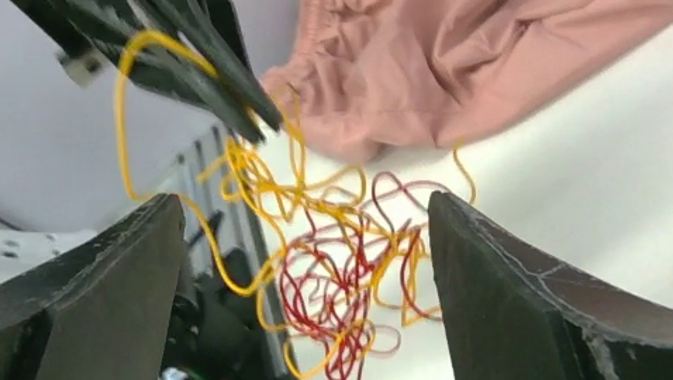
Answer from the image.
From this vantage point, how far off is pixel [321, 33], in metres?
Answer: 0.641 metres
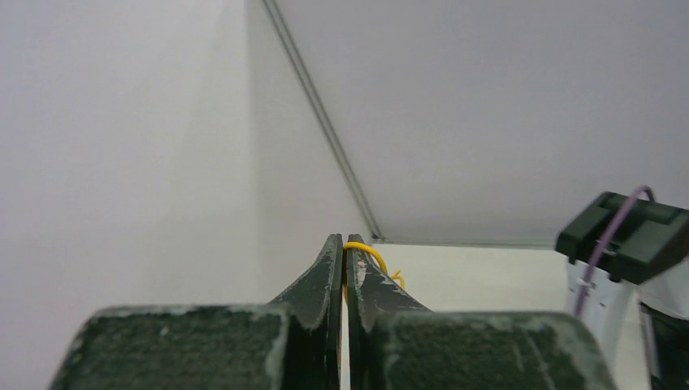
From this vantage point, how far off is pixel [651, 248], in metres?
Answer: 0.360 metres
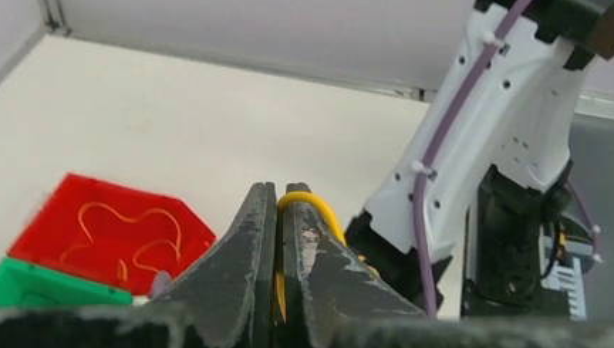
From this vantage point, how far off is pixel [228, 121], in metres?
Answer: 0.874 metres
